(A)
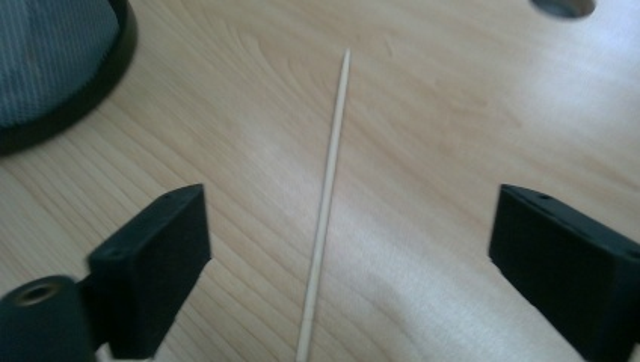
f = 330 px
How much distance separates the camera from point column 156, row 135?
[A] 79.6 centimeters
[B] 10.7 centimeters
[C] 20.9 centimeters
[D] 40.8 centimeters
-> [C]
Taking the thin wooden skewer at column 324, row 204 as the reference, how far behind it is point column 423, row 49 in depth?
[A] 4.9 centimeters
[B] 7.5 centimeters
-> [A]
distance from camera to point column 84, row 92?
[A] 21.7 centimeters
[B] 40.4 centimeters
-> [A]
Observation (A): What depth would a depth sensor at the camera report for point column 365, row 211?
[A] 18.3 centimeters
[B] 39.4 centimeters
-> [A]
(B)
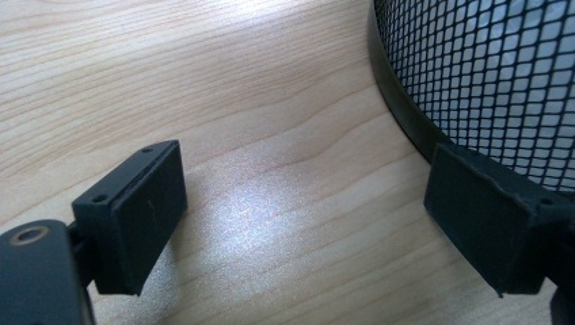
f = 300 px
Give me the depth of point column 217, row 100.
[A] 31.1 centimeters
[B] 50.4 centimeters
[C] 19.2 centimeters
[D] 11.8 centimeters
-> [D]
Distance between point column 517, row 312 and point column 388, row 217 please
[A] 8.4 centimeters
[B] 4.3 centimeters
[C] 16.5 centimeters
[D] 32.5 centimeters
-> [B]
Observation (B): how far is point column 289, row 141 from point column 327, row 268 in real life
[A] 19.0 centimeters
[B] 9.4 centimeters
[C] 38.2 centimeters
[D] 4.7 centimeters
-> [D]
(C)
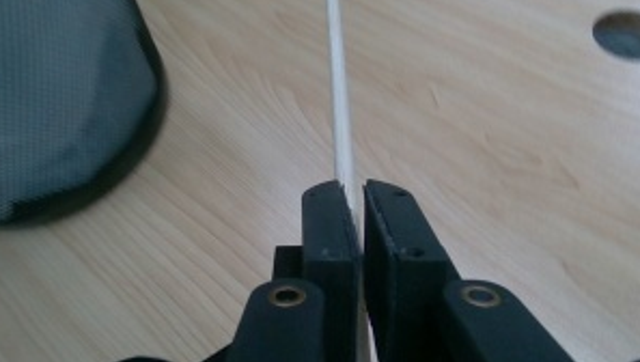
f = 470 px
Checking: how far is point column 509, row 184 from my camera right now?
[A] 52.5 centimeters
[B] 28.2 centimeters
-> [B]
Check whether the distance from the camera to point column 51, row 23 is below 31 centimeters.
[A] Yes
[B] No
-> [A]
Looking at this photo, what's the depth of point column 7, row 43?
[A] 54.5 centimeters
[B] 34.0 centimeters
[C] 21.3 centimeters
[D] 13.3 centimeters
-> [C]
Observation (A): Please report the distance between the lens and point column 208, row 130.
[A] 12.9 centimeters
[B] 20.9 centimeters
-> [B]
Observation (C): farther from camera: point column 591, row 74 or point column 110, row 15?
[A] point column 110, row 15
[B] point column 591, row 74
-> [B]
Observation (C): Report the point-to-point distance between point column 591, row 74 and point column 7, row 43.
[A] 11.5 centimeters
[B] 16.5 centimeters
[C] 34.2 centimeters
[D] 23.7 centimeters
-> [C]
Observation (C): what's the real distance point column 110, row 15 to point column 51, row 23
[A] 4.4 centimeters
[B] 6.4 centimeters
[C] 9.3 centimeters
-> [A]
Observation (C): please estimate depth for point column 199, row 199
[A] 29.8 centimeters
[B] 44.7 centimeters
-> [A]
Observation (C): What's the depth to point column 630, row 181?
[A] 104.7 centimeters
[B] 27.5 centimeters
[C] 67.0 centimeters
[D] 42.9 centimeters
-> [B]
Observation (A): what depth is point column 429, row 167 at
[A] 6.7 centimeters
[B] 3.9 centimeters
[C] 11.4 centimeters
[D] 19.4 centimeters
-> [D]
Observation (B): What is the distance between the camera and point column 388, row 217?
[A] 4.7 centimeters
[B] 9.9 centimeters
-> [B]
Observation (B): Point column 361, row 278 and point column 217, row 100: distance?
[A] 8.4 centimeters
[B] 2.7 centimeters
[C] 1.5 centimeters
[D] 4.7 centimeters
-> [A]
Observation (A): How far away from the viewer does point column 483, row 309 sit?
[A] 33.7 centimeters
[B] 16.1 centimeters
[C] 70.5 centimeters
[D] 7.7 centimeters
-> [B]
